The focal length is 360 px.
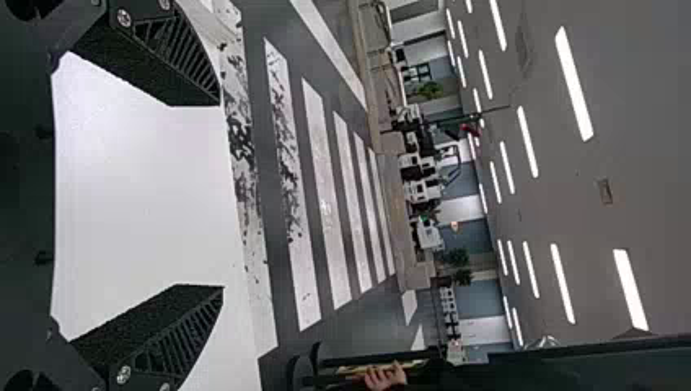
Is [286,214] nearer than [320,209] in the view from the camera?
Yes

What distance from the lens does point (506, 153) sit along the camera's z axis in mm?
8234

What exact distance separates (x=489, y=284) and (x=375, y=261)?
10.949 meters

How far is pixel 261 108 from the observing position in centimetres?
252.8

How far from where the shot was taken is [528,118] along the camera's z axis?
5868 millimetres

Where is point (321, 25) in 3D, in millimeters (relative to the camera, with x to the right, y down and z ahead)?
(-385, -2229, 4654)

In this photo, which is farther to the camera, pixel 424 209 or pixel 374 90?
pixel 424 209

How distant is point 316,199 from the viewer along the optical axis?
327.2cm

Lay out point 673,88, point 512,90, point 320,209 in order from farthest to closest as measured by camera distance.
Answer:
point 512,90 → point 320,209 → point 673,88

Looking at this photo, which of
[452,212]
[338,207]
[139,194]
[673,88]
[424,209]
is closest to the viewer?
[139,194]

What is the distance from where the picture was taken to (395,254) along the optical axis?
21.823 ft

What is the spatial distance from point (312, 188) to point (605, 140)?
2.850m

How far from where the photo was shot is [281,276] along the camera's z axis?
7.667 feet

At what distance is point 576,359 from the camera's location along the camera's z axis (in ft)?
4.299

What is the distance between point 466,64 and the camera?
11237 mm

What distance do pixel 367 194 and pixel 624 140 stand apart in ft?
10.556

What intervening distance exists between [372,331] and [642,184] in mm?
3020

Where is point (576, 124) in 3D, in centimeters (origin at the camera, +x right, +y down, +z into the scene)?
(255.2, -78.7, 398.5)

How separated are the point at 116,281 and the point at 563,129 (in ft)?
16.631

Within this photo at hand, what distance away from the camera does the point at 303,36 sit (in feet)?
12.554

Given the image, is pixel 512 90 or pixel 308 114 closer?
pixel 308 114

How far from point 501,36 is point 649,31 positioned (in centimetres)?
435.8

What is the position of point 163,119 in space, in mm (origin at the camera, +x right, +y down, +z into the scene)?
(-281, -112, 529)
